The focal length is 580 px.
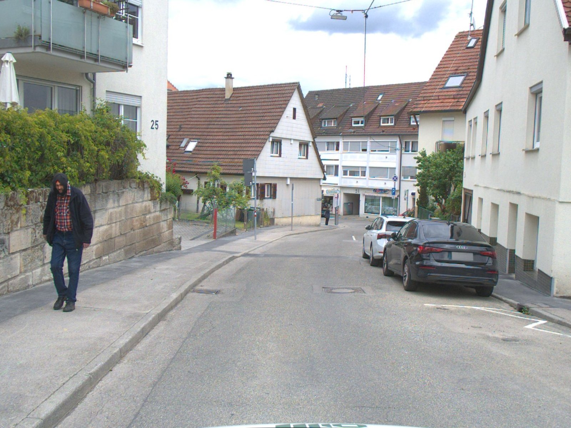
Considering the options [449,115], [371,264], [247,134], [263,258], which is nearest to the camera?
[371,264]

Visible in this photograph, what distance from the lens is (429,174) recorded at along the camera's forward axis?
103 ft

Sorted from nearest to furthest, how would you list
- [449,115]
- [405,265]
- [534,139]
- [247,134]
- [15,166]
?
[15,166]
[405,265]
[534,139]
[449,115]
[247,134]

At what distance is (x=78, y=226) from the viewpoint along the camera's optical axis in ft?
24.0

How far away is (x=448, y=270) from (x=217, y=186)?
31515 millimetres

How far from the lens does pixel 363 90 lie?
235ft

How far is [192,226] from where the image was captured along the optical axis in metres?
29.4

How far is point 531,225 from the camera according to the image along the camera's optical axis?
43.8ft

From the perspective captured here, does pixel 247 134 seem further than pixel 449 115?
Yes

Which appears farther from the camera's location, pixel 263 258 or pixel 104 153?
pixel 263 258

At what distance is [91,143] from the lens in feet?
35.3

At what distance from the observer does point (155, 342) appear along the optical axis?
678 cm

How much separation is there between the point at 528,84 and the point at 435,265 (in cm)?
570

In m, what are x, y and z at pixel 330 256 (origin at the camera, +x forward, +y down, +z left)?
(19.28, 1.34, -1.52)

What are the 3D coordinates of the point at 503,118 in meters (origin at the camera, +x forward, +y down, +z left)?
(17.38, -2.76, -6.59)

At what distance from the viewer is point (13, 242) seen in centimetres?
827

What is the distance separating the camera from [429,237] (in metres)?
11.3

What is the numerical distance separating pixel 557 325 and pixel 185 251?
1231 centimetres

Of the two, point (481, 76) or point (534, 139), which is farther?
point (481, 76)

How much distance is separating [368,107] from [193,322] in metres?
62.4

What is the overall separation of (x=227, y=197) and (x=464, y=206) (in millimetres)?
16156

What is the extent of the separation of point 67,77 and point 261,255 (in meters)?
8.40

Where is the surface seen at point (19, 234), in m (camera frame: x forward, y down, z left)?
(8.43, 0.28, 3.87)
